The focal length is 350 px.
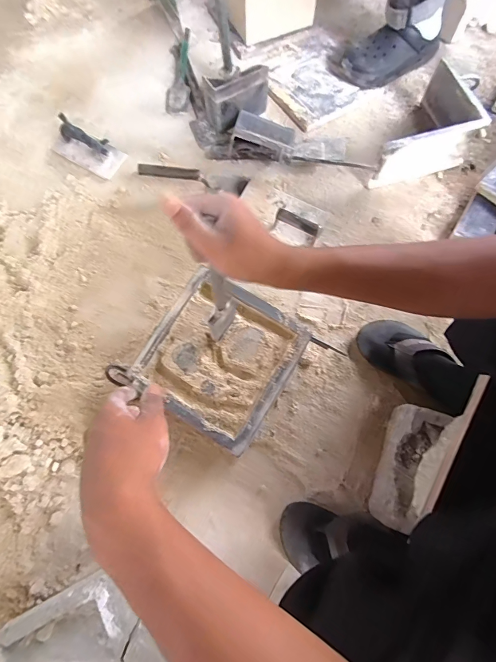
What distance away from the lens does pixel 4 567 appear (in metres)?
0.60

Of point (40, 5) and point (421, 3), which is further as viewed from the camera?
point (40, 5)

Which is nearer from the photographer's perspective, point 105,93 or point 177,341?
point 177,341

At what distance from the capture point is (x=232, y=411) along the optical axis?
0.58 metres

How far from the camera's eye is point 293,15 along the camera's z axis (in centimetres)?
89.6

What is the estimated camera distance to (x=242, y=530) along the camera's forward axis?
0.63 meters

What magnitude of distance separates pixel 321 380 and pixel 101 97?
0.91 m

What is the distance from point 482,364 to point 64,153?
1015mm

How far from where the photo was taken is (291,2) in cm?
86.5

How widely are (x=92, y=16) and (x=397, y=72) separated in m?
0.87

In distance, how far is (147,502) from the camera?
0.773 feet

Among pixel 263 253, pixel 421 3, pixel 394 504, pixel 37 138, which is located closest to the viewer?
pixel 263 253

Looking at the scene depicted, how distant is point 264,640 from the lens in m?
0.20

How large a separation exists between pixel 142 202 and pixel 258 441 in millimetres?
605

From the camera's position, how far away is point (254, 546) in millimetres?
621

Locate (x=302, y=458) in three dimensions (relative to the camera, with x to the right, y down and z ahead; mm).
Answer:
(104, 241, 660)

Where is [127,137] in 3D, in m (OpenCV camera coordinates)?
(-0.303, -0.484, 0.872)

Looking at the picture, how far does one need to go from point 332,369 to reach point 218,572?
512 mm

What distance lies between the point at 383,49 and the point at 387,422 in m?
0.86

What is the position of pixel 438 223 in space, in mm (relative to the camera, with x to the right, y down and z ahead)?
(421, -238, 770)

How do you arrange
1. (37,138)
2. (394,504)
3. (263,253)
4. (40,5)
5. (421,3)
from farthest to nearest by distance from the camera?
(40,5) > (37,138) > (421,3) > (394,504) > (263,253)

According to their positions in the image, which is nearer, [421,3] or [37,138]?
[421,3]

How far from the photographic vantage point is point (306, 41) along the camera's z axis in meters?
0.92
